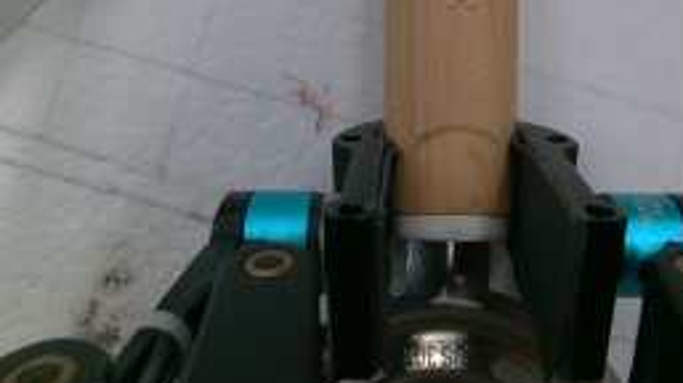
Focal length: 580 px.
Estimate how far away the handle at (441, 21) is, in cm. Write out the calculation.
True span ≈ 1.9 cm
Edge pixels: (386, 21), (516, 21)
Span in the image = 516 − 386 = 130 px
Distance = focal length × true span / span in the image = 580 × 1.9 / 130 = 8.5 cm
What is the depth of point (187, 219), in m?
0.11
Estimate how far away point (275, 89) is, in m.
0.11
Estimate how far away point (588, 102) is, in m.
0.11
